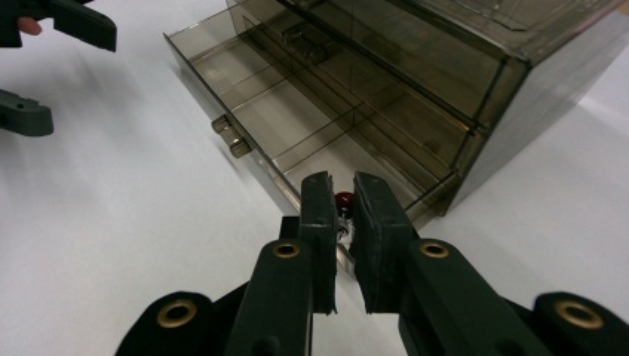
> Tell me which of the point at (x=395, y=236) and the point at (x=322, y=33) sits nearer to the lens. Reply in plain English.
The point at (x=395, y=236) is in front.
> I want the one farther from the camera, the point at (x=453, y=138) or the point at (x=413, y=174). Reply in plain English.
The point at (x=413, y=174), I'd say.
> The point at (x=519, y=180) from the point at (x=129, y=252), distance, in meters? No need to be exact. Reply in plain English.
Around 0.23 m.
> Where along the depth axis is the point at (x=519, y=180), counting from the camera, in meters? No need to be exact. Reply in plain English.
Roughly 0.19 m from the viewpoint.
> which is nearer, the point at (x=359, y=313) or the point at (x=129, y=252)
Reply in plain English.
The closer one is the point at (x=359, y=313).
